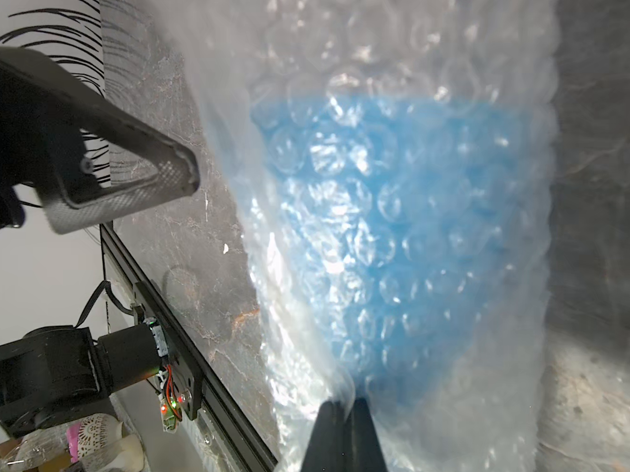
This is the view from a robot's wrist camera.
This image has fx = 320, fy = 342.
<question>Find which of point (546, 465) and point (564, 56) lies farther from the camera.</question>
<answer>Point (546, 465)</answer>
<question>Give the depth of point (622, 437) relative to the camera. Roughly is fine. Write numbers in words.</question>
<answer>Ninety-seven millimetres</answer>
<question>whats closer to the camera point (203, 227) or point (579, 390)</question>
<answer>Point (579, 390)</answer>
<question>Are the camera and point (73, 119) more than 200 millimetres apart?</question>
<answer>No</answer>
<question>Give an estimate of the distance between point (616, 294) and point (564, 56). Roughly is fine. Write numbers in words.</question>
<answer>Seventy-three millimetres</answer>
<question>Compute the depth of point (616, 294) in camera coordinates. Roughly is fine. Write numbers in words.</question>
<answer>Ninety-three millimetres</answer>
